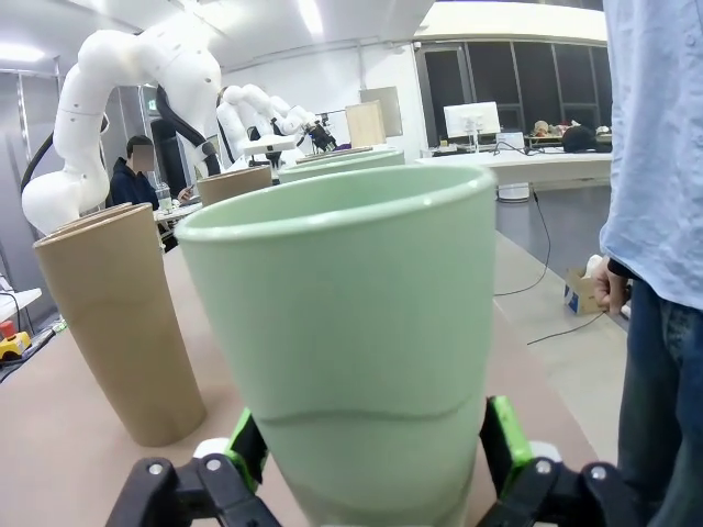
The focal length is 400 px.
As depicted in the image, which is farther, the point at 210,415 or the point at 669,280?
the point at 669,280

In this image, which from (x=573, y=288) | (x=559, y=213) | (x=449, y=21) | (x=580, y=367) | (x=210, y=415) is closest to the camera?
(x=210, y=415)

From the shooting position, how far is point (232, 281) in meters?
0.068

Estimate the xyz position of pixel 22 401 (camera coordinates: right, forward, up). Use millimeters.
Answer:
(-365, 308, -139)

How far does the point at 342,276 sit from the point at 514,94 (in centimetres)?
645.7

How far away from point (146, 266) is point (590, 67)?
7268 mm

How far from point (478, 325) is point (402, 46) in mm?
5985

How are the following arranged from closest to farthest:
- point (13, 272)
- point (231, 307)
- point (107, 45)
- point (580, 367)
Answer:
point (231, 307) < point (107, 45) < point (580, 367) < point (13, 272)

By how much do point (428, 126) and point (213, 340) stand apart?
18.648ft

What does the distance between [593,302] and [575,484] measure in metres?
2.222

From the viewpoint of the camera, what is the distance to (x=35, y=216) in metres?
0.614

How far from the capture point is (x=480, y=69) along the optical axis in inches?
202.98

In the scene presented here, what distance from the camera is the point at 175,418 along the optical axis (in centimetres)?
24.3

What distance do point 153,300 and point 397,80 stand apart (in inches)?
226.86

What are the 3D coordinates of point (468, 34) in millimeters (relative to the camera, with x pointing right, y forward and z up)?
(1721, 4856, 3549)

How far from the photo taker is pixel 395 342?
68 mm

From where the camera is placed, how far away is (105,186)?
0.857 m

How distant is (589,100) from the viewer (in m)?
5.315

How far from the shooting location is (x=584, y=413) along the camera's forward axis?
1254mm

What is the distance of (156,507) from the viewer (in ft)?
0.240

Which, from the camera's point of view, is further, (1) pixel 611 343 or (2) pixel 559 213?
(2) pixel 559 213

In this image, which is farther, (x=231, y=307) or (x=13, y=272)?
(x=13, y=272)

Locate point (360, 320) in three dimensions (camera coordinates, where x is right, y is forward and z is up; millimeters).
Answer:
(2, 66, -7)
